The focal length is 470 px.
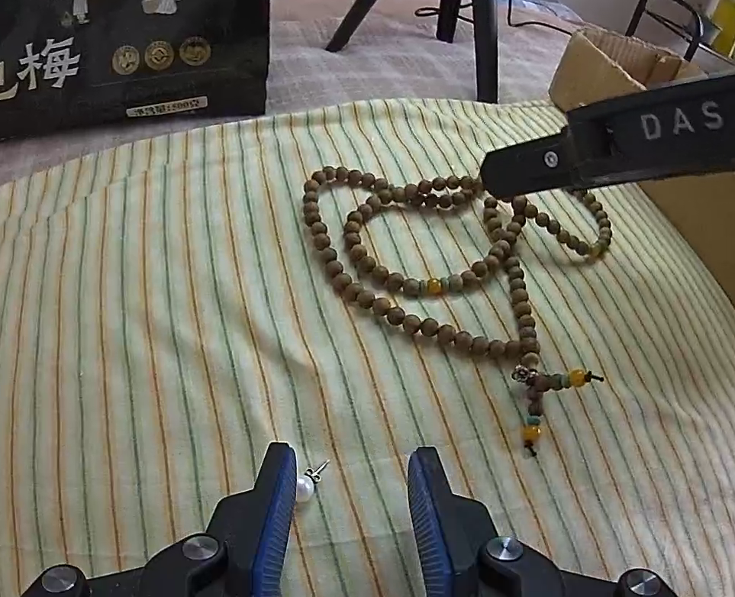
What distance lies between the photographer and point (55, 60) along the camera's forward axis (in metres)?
0.19

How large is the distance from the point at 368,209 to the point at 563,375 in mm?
106

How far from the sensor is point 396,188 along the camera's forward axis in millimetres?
211

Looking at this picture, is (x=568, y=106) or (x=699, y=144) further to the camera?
(x=568, y=106)

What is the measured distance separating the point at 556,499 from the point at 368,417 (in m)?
0.07

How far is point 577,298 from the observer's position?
0.635ft

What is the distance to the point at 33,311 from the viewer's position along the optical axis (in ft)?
0.49

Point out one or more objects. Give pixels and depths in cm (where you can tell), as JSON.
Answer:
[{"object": "long brown wooden bead necklace", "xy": [434, 288]}, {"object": "yellow striped cloth", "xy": [41, 355], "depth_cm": 14.0}, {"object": "small pearl stud earring", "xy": [304, 488]}, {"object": "black snack bag", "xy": [87, 4], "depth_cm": 17.9}]

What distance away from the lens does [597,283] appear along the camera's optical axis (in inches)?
7.91

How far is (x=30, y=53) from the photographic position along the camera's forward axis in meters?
0.18

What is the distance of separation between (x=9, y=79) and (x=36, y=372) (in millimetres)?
182

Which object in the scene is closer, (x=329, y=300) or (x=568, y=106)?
(x=329, y=300)

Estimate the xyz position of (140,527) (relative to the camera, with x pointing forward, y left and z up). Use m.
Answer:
(0.114, 0.066, -0.066)

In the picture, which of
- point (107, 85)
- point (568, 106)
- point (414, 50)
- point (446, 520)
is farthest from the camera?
point (414, 50)

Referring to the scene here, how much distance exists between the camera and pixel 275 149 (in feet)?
0.74

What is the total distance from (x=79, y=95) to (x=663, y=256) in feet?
1.10

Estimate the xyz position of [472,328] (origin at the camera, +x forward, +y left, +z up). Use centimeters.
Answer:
(17.4, -4.0, -1.1)

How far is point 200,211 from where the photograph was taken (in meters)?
0.19
